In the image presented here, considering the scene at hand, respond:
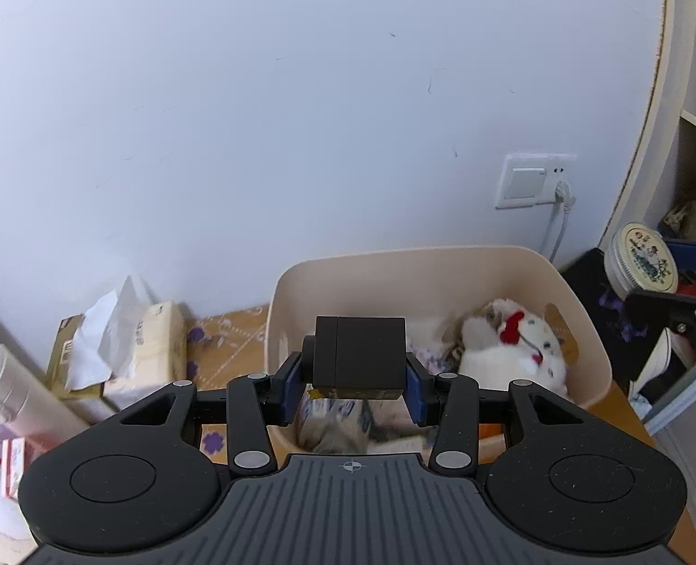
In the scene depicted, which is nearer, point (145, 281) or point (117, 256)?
point (117, 256)

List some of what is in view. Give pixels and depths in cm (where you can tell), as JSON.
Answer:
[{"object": "black box", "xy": [360, 357], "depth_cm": 12.9}, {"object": "white bottle", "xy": [16, 382]}, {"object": "white plush toy", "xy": [514, 355], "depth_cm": 24.3}, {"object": "beige storage bin", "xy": [587, 341], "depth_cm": 26.9}, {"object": "tissue pack", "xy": [139, 345], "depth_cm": 31.5}]

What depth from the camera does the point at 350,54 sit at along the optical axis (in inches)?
10.77

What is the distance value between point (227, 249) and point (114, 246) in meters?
0.140

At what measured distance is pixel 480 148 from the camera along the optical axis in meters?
0.390

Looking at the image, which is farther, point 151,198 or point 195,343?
point 195,343

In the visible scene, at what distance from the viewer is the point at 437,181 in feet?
1.335

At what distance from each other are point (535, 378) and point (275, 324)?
0.731 ft

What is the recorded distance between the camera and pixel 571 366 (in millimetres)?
290

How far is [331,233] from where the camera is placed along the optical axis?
414mm

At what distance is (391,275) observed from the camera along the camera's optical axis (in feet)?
1.188

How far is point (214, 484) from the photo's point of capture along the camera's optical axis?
0.175ft

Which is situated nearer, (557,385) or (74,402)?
(557,385)

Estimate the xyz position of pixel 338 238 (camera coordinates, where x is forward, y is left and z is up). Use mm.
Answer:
(423, 12, 54)

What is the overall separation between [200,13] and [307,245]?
0.293 metres

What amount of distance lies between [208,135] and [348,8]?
0.181 meters

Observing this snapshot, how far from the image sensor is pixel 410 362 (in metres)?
0.128

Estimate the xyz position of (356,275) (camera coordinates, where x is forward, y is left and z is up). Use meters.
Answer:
(0.357, -0.009, 0.007)
